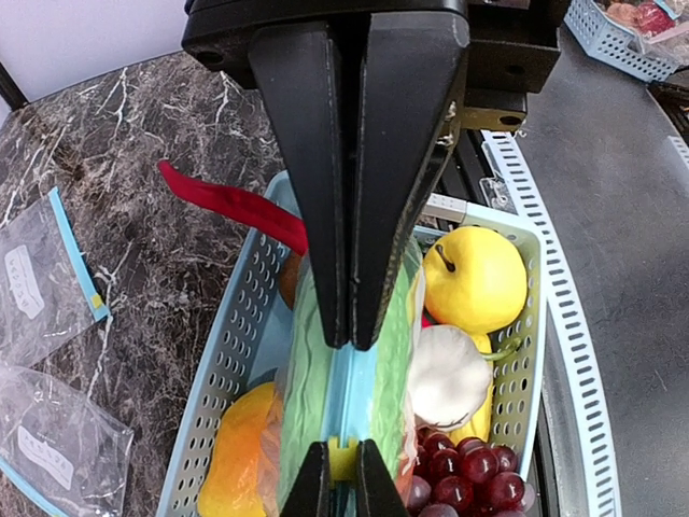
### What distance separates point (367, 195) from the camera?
7.7cm

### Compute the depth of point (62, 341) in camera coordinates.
29.7cm

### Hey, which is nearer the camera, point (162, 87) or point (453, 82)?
Point (453, 82)

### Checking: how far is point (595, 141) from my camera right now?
38.8cm

